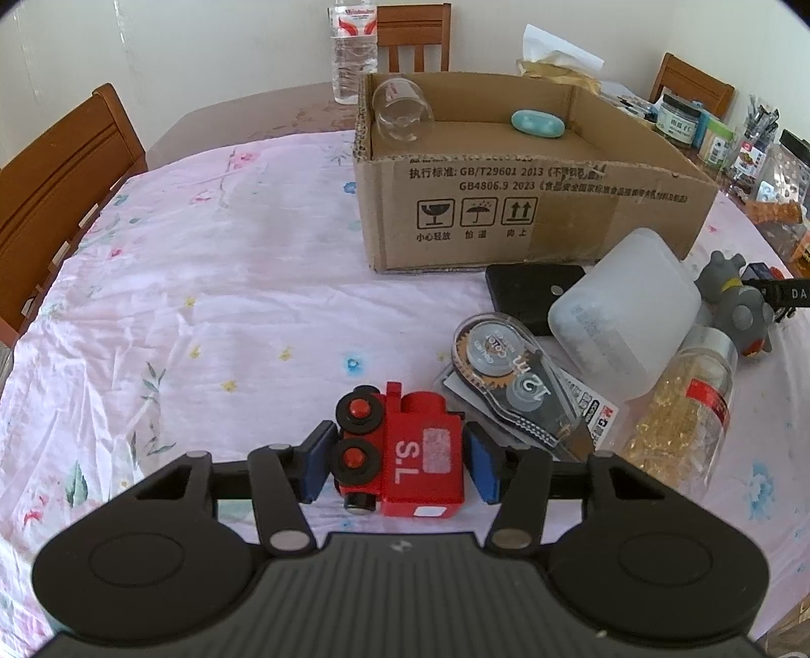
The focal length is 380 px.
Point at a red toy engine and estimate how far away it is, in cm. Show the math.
Position in the image: (398, 451)
Endpoints: (334, 448), (462, 450)
Span in pixels = √((462 - 334)² + (450 - 448)²) = 128 px
Actual span ≈ 4.5 cm
Depth = focal length · actual span / span in pixels = 380 · 4.5 / 128 = 13.4 cm
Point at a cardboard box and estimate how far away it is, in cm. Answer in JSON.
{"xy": [476, 193], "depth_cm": 18.4}
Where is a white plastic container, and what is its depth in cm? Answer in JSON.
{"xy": [628, 314], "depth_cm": 14.8}
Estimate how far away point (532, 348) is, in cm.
16.6
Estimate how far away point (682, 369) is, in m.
0.14
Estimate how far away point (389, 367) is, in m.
0.19
